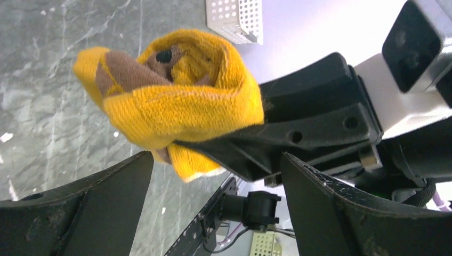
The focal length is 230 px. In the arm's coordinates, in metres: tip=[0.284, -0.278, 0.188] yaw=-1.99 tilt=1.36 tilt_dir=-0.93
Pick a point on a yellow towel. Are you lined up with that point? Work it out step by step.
Yellow towel: at (179, 94)
Going straight down, the gripper lands at: (47, 155)
Offset right in the image ≈ -0.058 m, ignoring height (the point only appears right of the landing spot because of the viewpoint)
Offset up in the image ≈ 0.025 m
Image right, in the arm's axes = (cos(yaw), sin(yaw)) = (cos(-1.99), sin(-1.99)) = (-0.407, -0.913)
Image up, in the arm's axes = (-sin(yaw), cos(yaw)) = (0.913, -0.407)
Move = offset right × image right + offset up × image up = -0.058 × (-0.407, -0.913) + 0.025 × (0.913, -0.407) = (0.046, 0.043) m
Goal = tip + move = (0.284, -0.278) + (0.046, 0.043) = (0.330, -0.235) m
Distance to move = √(0.046² + 0.043²) = 0.063 m
Lined up (within 0.02 m)? 0.063 ≥ 0.02, so no
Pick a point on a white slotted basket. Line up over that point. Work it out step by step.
White slotted basket: at (234, 15)
Going straight down, the gripper lands at: (47, 155)
Offset right in the image ≈ 0.285 m
Offset up in the image ≈ 0.303 m
Image right, in the arm's axes = (cos(yaw), sin(yaw)) = (cos(-1.99), sin(-1.99)) = (-0.407, -0.913)
Image up, in the arm's axes = (-sin(yaw), cos(yaw)) = (0.913, -0.407)
Move = offset right × image right + offset up × image up = 0.285 × (-0.407, -0.913) + 0.303 × (0.913, -0.407) = (0.161, -0.384) m
Goal = tip + move = (0.284, -0.278) + (0.161, -0.384) = (0.445, -0.662) m
Distance to move = √(0.161² + (-0.384)²) = 0.416 m
Lined up before moving (within 0.02 m)? 0.416 ≥ 0.02, so no
